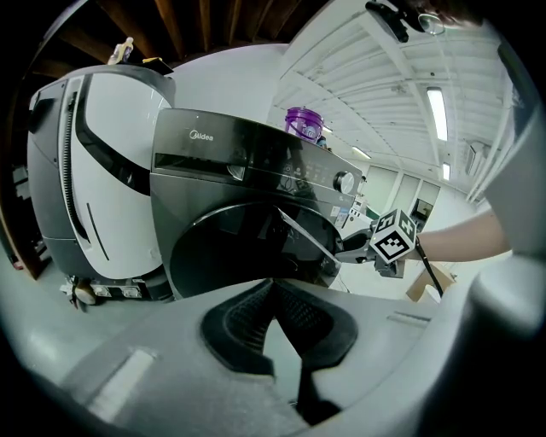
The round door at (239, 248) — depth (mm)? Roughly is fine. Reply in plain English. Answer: The round door at (239, 248) is at a depth of 286 millimeters.
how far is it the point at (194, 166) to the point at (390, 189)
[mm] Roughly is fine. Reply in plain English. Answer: The straight-line distance between the point at (194, 166) and the point at (390, 189) is 6069 millimeters.
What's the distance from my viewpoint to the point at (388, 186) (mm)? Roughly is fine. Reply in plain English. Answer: In this image, the depth of the point at (388, 186) is roughly 3987 millimeters.
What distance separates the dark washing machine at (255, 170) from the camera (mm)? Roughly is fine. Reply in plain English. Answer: The depth of the dark washing machine at (255, 170) is 255 millimeters.
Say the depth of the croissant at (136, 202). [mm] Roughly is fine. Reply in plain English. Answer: I can't tell, because I don't see any croissant.
